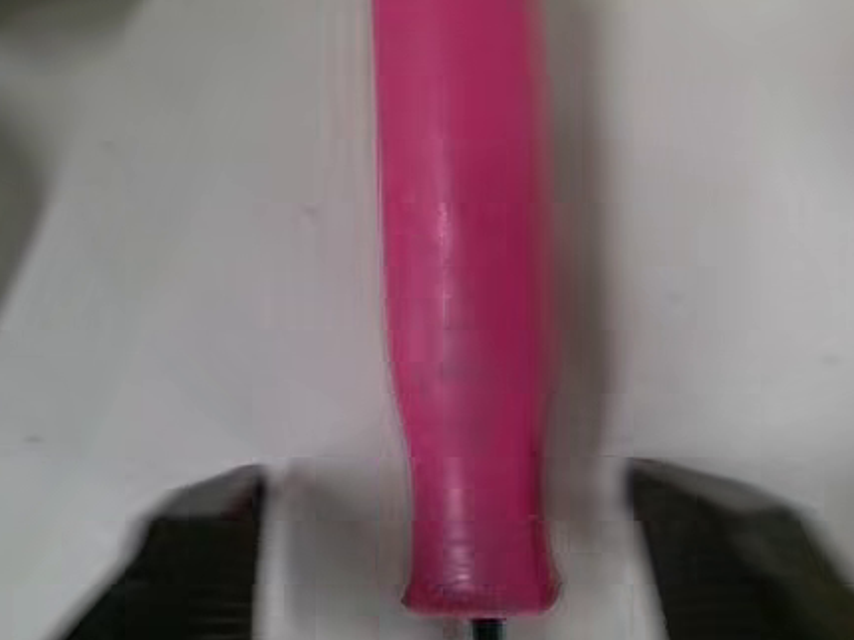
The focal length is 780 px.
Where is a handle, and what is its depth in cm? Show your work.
Position in the image: (455, 26)
Edge pixels: (388, 285), (546, 277)
Span in the image = sqrt((546 - 388)^2 + (285 - 277)^2) = 158 px
Physical span ≈ 1.9 cm
Distance from the camera = focal length * physical span / span in the image = 780 * 1.9 / 158 = 9.4 cm
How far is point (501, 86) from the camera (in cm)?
8.7
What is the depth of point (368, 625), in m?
0.10
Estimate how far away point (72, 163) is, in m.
0.10
